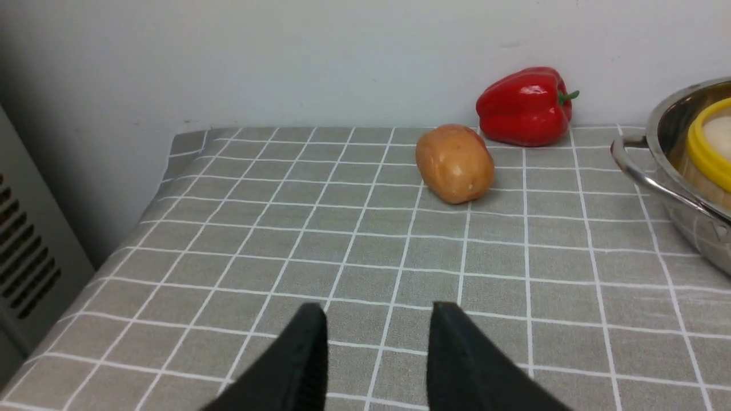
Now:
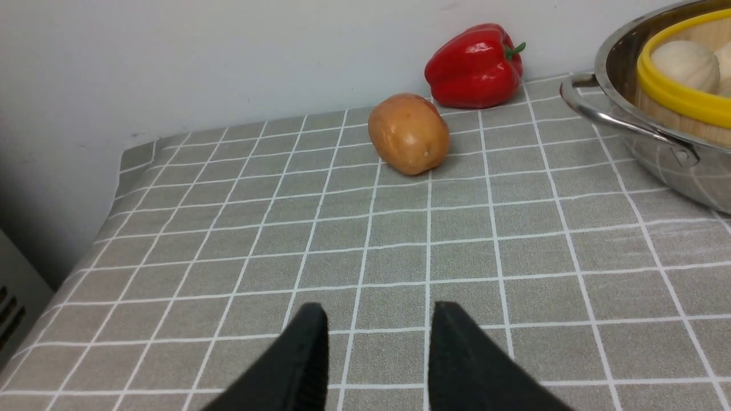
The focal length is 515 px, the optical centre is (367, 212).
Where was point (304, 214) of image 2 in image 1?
[344, 226]
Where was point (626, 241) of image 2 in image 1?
[654, 301]
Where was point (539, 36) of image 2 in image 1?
[595, 86]
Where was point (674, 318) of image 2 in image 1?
[692, 384]
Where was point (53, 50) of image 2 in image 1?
[126, 32]
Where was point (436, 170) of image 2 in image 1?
[475, 202]
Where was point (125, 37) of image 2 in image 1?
[196, 30]
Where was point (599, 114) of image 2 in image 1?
[646, 178]
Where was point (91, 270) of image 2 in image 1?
[137, 249]
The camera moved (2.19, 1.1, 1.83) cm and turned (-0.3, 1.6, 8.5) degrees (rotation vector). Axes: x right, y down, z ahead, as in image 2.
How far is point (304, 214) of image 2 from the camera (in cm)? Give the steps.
Same point in image 1: (344, 226)
Lens distortion: small
Without the rotation = (344, 226) rotated by (0.3, -1.6, -8.5) degrees = (332, 228)
Disparity in x = 332 - 304 = 28 px
Pixels from centre = 332 - 367 = -35 px
Depth = (focal length * move right - pixels from centre * move ahead) / disparity = (515 * 2.19 - (-35) * 1.83) / 28 = (1127.85 - (-64.05)) / 28 = 1191.9 / 28 = 42.6 cm
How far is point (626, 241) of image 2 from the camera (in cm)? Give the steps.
Same point in image 1: (654, 301)
Lens distortion: small
Without the rotation = (654, 301) rotated by (0.3, -1.6, -8.5) degrees = (645, 255)
Disparity in x = 645 - 626 = 19 px
Pixels from centre = 645 - 367 = 278 px
Depth = (focal length * move right - pixels from centre * move ahead) / disparity = (515 * 2.19 - 278 * 1.83) / 19 = (1127.85 - 508.74) / 19 = 619.11 / 19 = 32.6 cm
